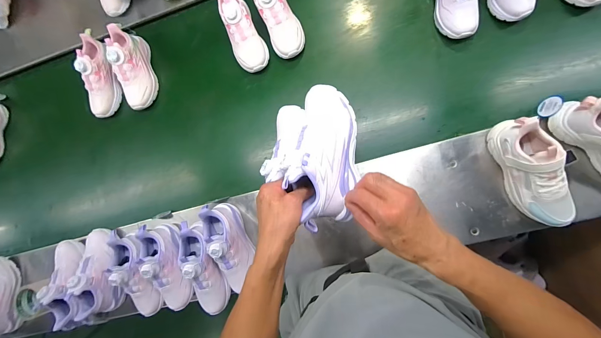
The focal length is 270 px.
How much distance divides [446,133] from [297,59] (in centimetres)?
43.3

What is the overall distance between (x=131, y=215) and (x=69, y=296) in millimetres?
239

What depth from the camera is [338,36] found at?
0.722 meters

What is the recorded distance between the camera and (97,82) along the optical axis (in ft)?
2.514

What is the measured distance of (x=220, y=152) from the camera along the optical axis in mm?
790

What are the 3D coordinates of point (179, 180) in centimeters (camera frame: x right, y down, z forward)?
(-35.3, 3.4, 78.4)

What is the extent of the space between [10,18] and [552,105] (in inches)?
62.50

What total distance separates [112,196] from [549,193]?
1112 mm

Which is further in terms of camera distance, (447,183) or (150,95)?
(150,95)

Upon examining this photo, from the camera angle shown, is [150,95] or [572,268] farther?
[572,268]

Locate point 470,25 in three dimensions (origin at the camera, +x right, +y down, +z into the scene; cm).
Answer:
(39.8, -33.4, 62.5)

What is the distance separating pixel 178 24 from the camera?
32.40 inches

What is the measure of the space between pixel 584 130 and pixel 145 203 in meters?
1.081

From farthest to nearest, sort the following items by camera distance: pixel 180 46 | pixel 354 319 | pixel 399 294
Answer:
1. pixel 180 46
2. pixel 399 294
3. pixel 354 319

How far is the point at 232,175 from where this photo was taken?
812mm

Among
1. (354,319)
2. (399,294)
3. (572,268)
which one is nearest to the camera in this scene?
(354,319)

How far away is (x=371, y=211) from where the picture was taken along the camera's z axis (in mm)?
328

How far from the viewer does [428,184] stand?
24.59 inches

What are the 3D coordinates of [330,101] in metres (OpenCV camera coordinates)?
(0.047, -0.105, 0.418)

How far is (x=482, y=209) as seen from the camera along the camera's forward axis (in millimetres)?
604

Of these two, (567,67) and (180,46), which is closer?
(567,67)

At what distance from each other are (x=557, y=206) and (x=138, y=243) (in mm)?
932

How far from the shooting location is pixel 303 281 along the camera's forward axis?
56.0cm
